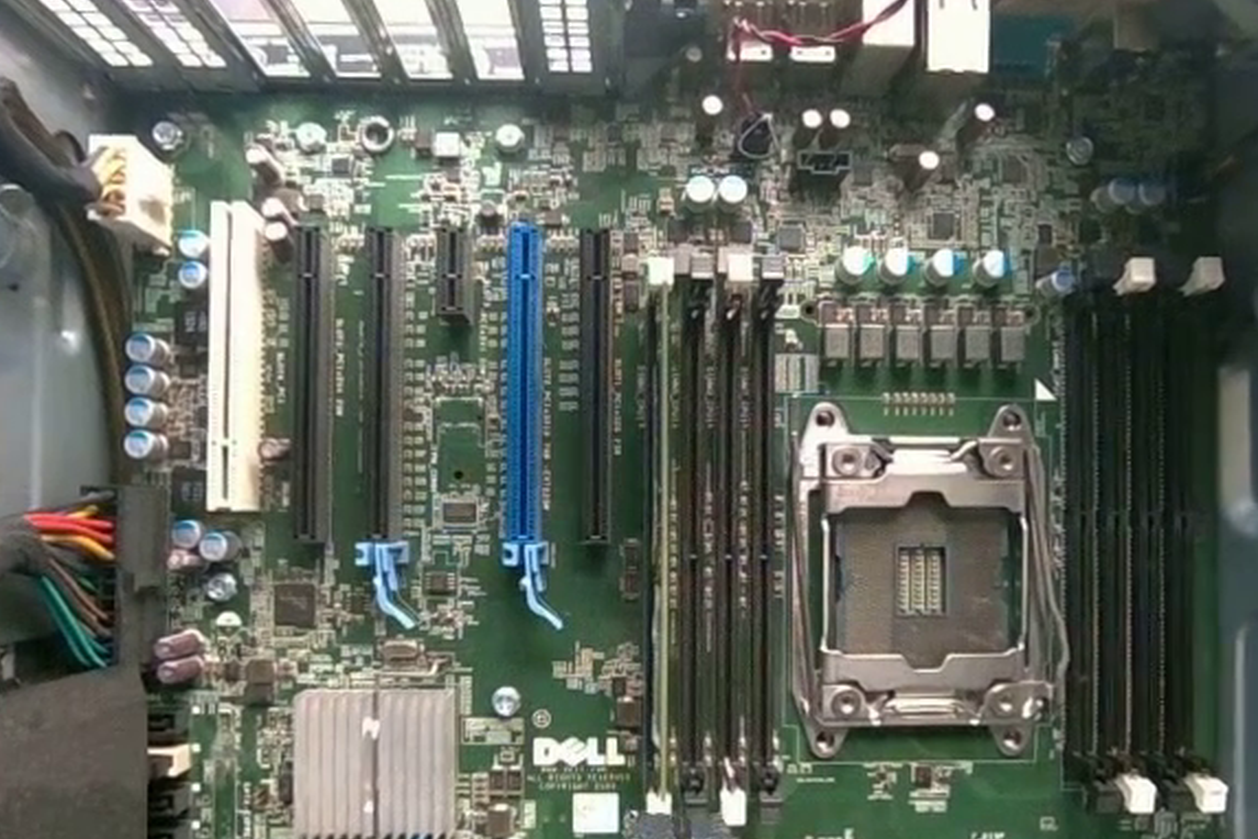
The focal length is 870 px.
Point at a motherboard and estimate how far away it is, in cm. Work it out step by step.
Position in the image: (666, 457)
Opposite edges: (176, 547), (1201, 528)
Apparent span = √((1201 − 176)² + (547 − 528)²) = 1025 px
Actual span ≈ 30.2 cm
Depth = focal length × actual span / apparent span = 870 × 30.2 / 1025 = 25.6 cm
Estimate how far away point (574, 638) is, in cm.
25.6
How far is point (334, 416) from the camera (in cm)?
25.5
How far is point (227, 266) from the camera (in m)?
0.241
